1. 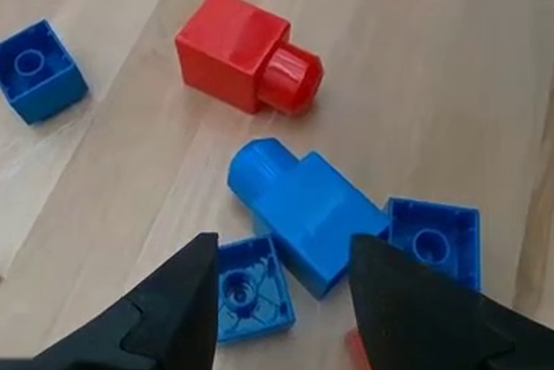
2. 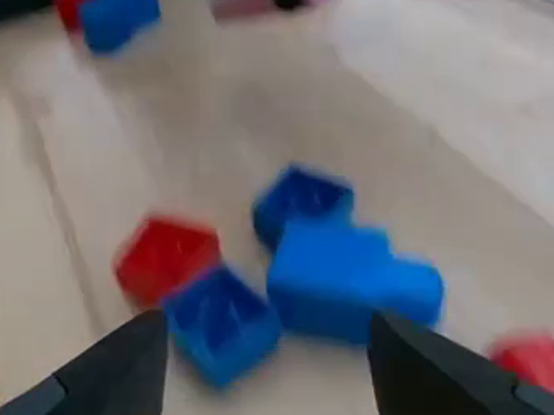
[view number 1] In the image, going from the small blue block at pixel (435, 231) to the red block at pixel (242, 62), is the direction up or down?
up
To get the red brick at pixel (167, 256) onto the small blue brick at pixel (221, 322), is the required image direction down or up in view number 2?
down
